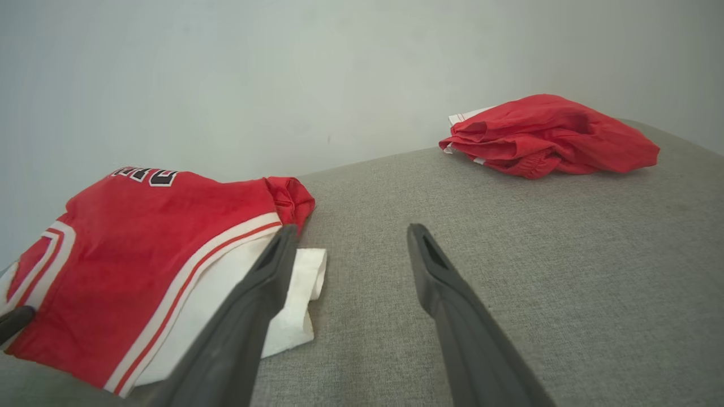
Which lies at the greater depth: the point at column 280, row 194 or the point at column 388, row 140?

the point at column 388, row 140

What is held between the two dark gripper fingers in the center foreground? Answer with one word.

Nothing

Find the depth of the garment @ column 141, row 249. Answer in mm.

191 mm

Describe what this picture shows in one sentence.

Two dark gripper fingers reach over a grey surface with a red and white striped garment on the left and a crumpled red cloth at the back right, in front of a pale wall.

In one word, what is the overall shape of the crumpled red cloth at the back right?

Irregular

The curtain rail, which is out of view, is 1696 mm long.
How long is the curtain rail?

The curtain rail is 1696 mm long.

